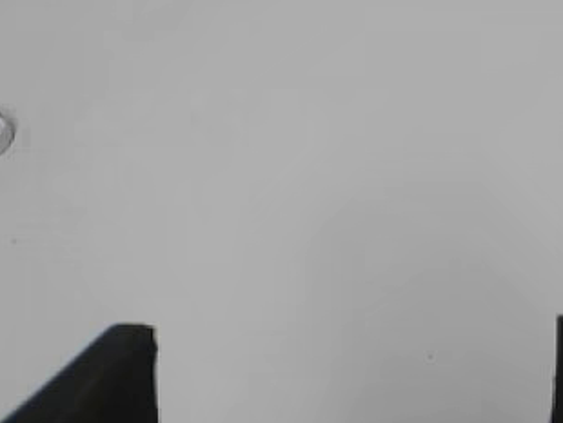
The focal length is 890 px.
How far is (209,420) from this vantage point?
343 millimetres

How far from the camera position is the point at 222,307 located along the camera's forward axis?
36.6 cm

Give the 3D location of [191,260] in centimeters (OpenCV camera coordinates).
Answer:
(-3.7, 2.0, 37.8)

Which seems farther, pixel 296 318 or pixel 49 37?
pixel 49 37

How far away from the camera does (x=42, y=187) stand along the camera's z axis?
400mm

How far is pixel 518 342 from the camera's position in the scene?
35.3cm

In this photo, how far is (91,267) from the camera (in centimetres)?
37.9

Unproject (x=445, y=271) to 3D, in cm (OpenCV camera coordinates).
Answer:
(6.9, 2.5, 36.9)

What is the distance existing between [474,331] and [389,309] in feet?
0.117

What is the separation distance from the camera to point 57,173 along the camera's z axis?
404 millimetres

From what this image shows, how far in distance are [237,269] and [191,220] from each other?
0.031m

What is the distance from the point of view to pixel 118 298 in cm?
37.1

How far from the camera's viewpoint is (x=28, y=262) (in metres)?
0.382

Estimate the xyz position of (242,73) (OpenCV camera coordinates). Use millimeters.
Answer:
(-18, -66, 429)

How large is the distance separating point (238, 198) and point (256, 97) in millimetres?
57

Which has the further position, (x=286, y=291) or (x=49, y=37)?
(x=49, y=37)

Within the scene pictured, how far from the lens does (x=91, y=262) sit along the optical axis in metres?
0.380

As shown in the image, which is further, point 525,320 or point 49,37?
point 49,37

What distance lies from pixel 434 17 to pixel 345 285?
0.515ft

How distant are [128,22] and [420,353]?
0.220 metres

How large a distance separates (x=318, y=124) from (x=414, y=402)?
13.8cm
